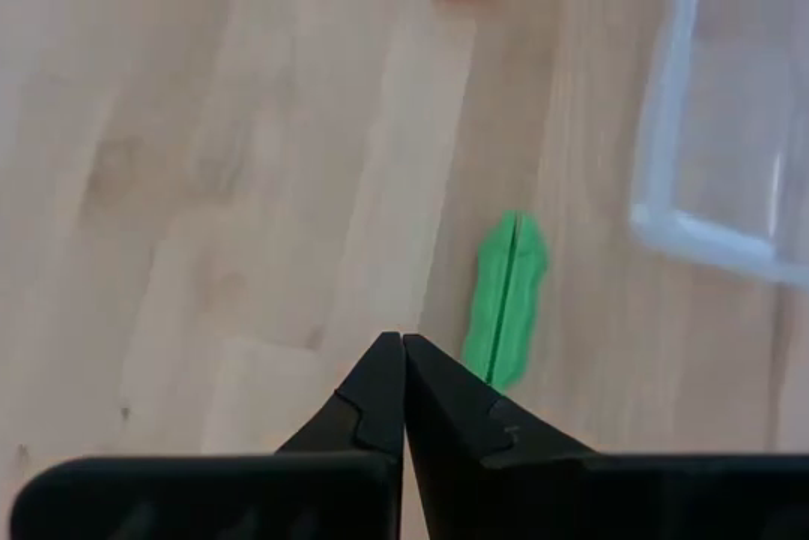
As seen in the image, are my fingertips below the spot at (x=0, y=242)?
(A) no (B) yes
(B) yes
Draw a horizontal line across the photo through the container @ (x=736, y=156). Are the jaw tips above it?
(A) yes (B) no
(B) no
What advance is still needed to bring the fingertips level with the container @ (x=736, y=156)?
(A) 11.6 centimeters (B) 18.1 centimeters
(B) 18.1 centimeters
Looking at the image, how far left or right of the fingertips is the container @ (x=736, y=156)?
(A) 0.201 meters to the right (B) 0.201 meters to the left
(A) 0.201 meters to the right
